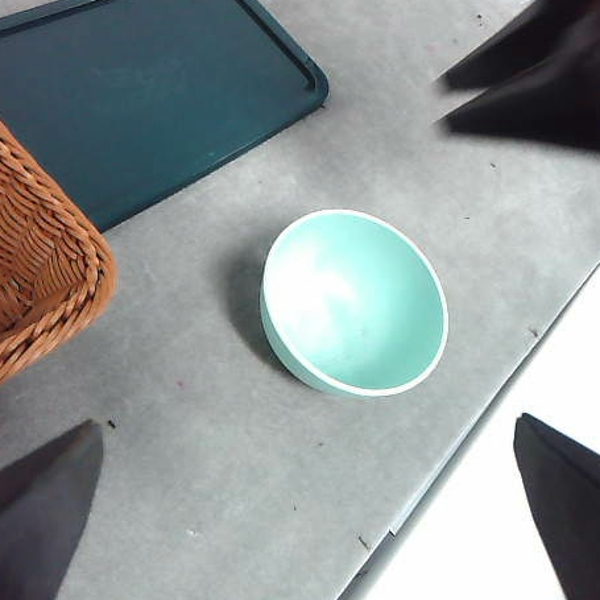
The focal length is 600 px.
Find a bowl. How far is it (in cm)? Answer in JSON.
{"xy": [354, 303], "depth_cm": 42.2}
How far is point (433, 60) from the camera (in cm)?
57.4
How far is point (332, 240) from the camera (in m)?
0.40
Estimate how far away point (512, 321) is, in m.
0.47
